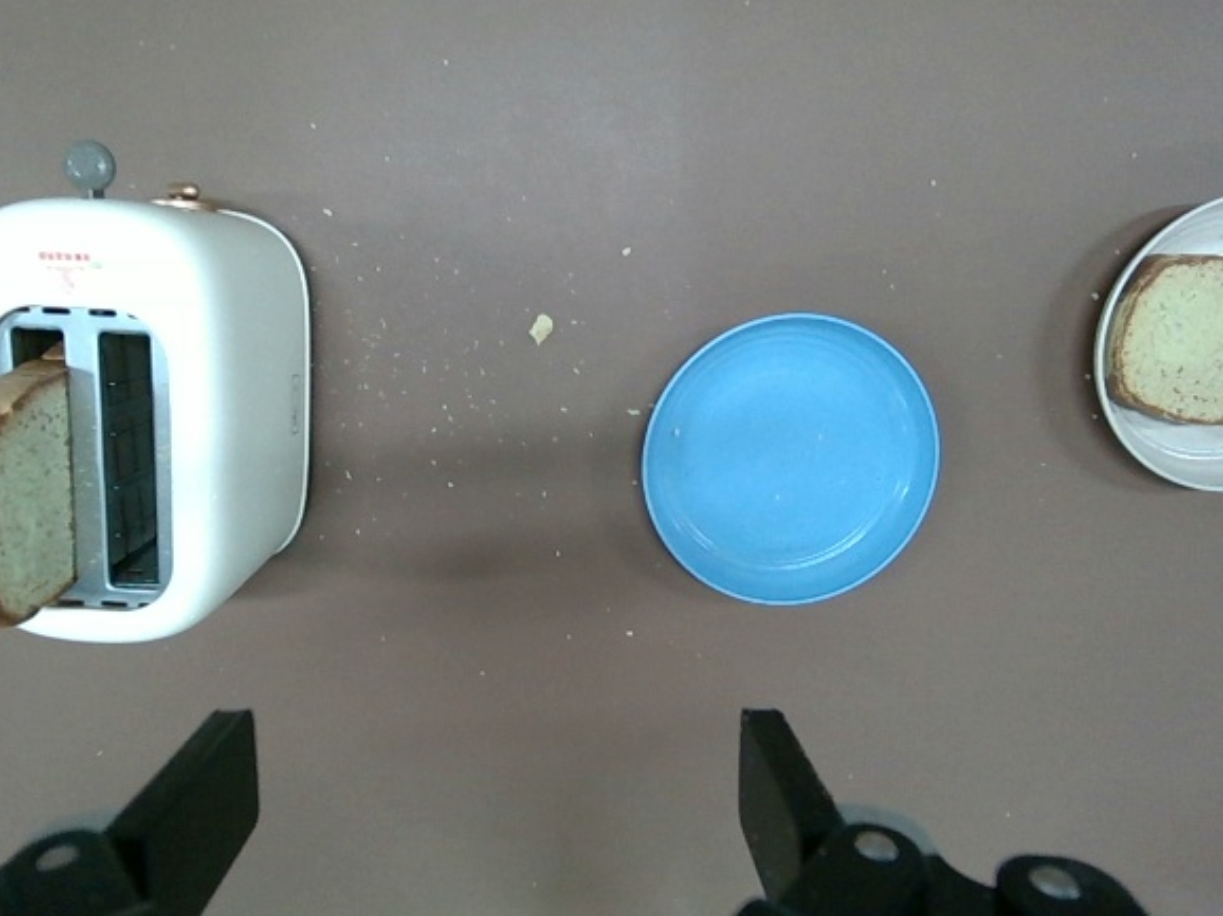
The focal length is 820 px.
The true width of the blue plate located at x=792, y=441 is 20 centimetres.
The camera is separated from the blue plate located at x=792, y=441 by 56 centimetres.
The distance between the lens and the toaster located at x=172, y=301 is 38 centimetres.
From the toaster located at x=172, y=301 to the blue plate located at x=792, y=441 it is 39 centimetres.
